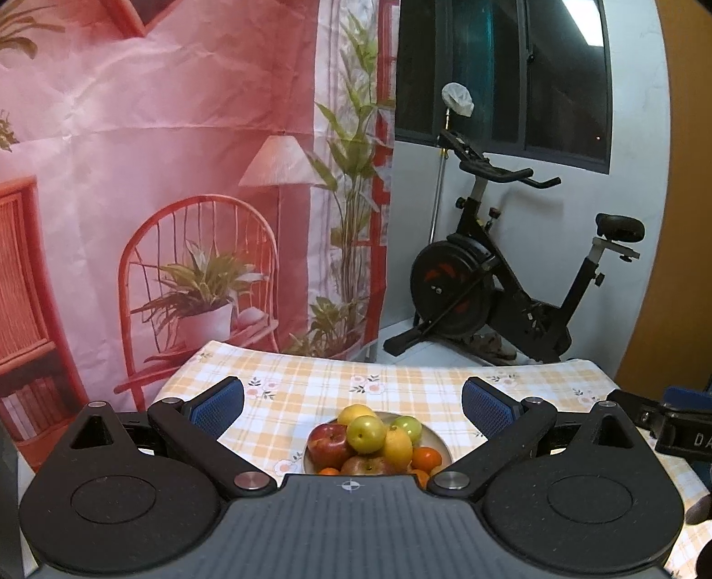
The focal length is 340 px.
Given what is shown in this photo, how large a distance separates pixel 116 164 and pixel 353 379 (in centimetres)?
58.4

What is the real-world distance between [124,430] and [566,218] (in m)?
1.649

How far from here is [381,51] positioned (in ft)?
2.983

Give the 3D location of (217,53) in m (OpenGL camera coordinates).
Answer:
(-0.278, 0.483, -0.526)

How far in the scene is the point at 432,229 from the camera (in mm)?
1838

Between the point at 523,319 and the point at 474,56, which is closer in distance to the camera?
the point at 523,319

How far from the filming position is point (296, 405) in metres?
0.530

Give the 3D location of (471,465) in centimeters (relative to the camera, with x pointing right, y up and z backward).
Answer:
(2.5, -3.7, -6.3)

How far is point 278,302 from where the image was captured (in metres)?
0.884

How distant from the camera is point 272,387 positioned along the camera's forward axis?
0.569 metres

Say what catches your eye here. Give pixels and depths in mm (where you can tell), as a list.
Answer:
- exercise bike [509, 283]
- printed backdrop [177, 197]: 575 mm
- green apple [366, 434]: 362 mm
- plate [443, 447]: 421 mm
- lemon [397, 447]: 380 mm
- checked tablecloth [313, 392]: 565 mm

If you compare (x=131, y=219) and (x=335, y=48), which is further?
(x=335, y=48)

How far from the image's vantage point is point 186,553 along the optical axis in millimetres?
36

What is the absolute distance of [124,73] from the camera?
0.399m

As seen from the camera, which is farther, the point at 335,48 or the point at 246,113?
the point at 335,48

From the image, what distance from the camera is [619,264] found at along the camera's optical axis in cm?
114.7

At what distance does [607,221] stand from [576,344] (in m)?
0.708

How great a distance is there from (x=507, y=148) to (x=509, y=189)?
0.901 ft
